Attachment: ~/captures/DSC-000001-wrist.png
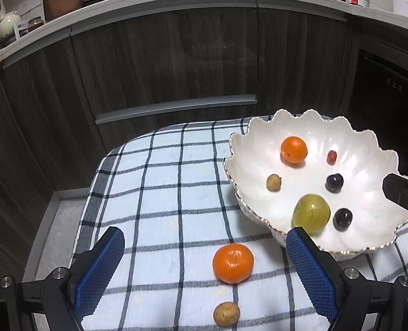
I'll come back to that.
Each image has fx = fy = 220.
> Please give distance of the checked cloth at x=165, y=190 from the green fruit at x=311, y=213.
approx. 211 millimetres
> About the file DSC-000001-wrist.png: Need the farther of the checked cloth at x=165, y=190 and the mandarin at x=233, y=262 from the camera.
the checked cloth
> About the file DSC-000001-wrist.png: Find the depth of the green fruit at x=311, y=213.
approx. 221 millimetres
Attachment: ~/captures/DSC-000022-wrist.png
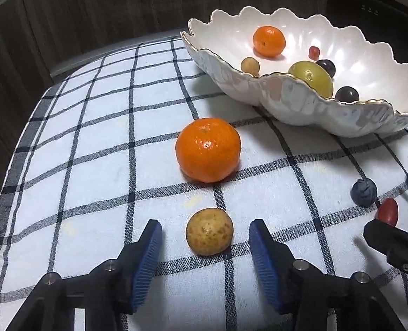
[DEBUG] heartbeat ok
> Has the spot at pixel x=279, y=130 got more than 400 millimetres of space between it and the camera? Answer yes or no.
no
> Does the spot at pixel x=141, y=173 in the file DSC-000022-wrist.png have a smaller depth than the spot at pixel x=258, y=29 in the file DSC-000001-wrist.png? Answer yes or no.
yes
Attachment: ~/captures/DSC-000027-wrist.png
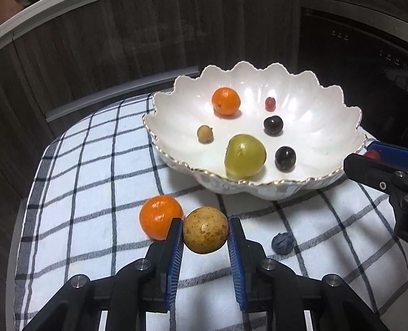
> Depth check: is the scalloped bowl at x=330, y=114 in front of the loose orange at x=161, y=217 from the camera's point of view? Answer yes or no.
no
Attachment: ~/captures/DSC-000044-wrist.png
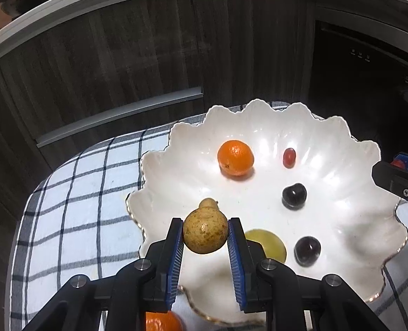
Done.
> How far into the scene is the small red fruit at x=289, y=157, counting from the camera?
approx. 277 millimetres
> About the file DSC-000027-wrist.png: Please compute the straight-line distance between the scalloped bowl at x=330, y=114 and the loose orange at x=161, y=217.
approx. 274 millimetres
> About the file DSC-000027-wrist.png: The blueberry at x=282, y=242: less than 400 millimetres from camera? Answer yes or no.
yes
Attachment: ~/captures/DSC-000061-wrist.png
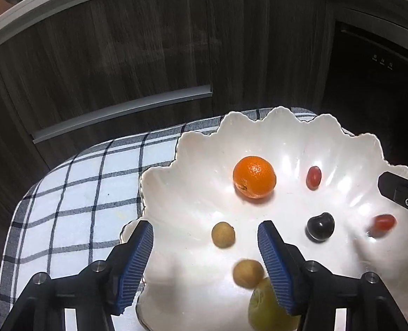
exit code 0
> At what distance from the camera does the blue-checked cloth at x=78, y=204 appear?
approx. 247 millimetres
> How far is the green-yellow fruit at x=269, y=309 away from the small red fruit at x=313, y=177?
approx. 165 millimetres
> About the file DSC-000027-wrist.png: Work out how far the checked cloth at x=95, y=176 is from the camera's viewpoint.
approx. 281 millimetres
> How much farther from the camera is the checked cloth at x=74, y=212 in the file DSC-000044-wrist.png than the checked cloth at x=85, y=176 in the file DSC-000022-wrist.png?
106 millimetres
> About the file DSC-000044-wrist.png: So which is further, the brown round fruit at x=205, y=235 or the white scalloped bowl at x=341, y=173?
the white scalloped bowl
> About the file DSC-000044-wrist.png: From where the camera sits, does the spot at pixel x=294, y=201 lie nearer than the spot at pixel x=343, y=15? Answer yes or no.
yes
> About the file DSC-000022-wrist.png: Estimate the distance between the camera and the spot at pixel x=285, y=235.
approx. 121 millimetres
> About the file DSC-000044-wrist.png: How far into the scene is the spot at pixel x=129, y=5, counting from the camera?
approx. 418 millimetres
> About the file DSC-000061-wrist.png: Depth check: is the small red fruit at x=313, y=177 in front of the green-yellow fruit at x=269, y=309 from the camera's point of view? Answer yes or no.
no
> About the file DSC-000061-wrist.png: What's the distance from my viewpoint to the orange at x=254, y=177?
approx. 209 millimetres
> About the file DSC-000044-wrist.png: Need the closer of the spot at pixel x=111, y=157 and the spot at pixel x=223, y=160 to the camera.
the spot at pixel x=223, y=160
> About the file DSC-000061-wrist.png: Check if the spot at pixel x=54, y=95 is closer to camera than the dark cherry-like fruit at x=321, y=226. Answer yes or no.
no
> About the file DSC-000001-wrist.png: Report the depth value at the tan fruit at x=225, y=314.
approx. 168 millimetres
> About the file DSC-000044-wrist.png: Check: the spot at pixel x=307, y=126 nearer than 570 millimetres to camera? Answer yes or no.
yes
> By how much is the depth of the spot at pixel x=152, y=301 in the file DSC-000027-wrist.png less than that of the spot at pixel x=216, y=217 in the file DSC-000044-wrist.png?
51 millimetres
